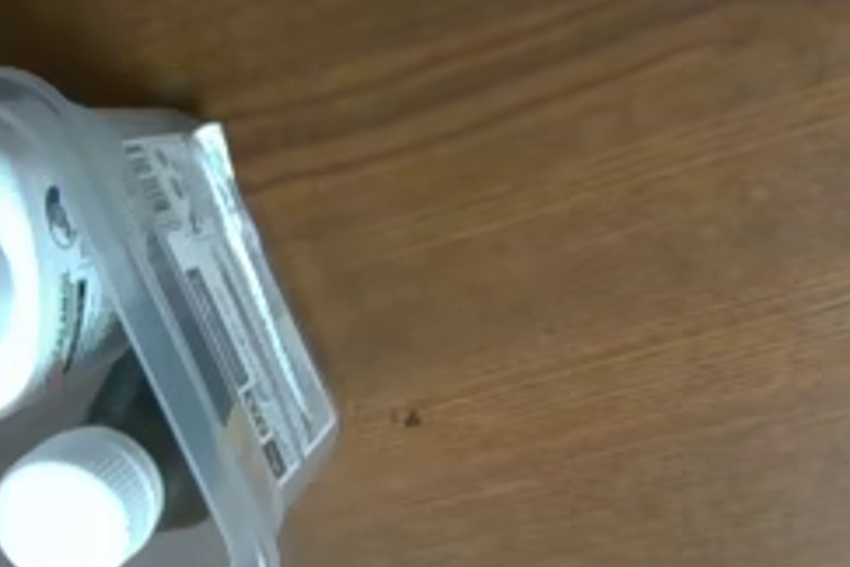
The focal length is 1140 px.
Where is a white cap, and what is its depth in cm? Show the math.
Position in the image: (75, 512)
Edge pixels: (11, 562), (143, 452)
Span in the image = √((143 - 11)² + (562 - 452)²) = 172 px
Actual span ≈ 3.5 cm
Depth = focal length · actual span / span in the image = 1140 · 3.5 / 172 = 23.2 cm
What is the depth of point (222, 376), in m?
0.257
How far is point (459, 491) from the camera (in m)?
0.347
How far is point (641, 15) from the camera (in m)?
0.306
